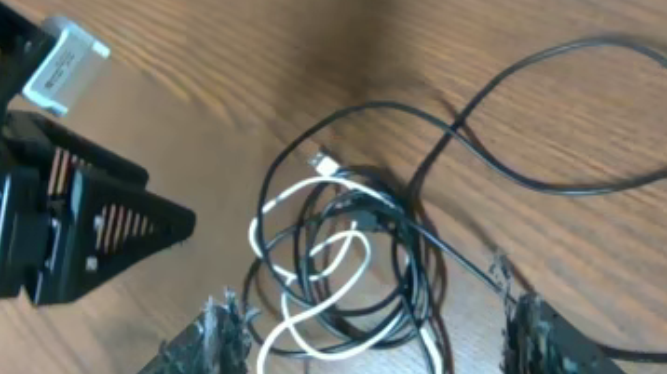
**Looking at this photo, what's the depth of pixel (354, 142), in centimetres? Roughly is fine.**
Estimated at 47 cm.

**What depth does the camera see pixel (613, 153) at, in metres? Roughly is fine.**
I'd say 0.38 m.

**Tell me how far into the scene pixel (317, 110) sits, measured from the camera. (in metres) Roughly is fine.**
I'd say 0.50 m.

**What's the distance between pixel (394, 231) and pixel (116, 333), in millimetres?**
Just about 278 mm.

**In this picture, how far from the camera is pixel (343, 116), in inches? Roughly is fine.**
Approximately 19 in.

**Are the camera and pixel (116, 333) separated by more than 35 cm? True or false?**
true

